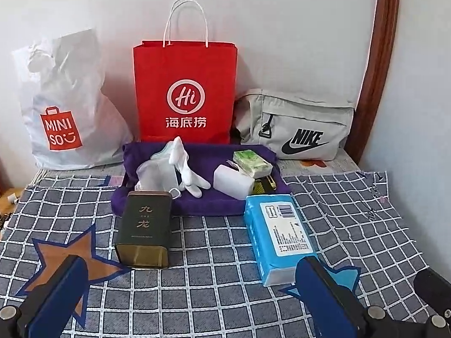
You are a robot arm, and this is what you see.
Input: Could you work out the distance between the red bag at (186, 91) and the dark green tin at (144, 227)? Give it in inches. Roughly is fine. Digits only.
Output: 13
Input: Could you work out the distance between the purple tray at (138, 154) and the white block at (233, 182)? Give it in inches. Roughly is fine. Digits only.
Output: 9
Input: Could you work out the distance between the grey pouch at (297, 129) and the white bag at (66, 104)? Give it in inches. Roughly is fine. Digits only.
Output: 21
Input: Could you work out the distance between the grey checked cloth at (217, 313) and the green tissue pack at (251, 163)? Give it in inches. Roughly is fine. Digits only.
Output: 12
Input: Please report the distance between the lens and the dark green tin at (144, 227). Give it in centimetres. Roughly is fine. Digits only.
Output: 38
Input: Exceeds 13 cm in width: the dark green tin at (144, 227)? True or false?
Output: False.
